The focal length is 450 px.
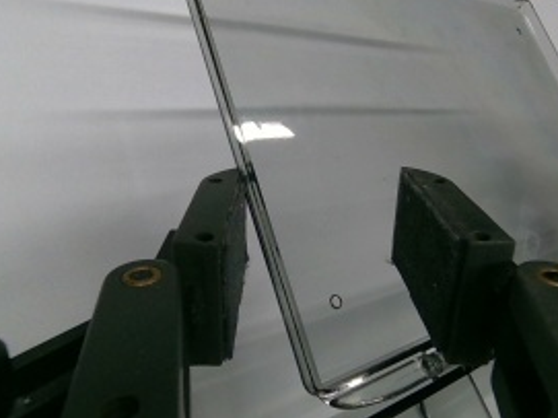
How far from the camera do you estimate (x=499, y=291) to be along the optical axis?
7.3 cm

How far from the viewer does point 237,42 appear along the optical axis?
179 millimetres

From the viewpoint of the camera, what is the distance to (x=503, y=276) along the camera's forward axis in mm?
72

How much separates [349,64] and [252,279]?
12.1 centimetres

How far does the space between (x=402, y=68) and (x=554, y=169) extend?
12.2 centimetres

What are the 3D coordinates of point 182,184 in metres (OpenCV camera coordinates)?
(-0.031, -0.008, 0.145)

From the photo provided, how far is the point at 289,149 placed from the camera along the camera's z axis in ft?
0.538

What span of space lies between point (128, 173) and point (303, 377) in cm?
8.0

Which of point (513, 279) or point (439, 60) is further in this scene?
point (439, 60)

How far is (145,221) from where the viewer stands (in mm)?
133

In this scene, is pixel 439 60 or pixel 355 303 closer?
pixel 355 303

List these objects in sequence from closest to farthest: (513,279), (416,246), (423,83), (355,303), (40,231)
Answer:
1. (513,279)
2. (416,246)
3. (40,231)
4. (355,303)
5. (423,83)

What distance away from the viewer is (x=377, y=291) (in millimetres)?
153

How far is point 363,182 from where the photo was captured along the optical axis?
17.6cm

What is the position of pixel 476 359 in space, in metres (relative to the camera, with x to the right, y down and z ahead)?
(0.035, 0.026, 0.077)

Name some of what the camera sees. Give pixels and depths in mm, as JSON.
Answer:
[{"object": "lid", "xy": [392, 85], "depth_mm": 217}]

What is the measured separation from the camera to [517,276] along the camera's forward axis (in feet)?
0.226

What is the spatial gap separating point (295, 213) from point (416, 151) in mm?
83
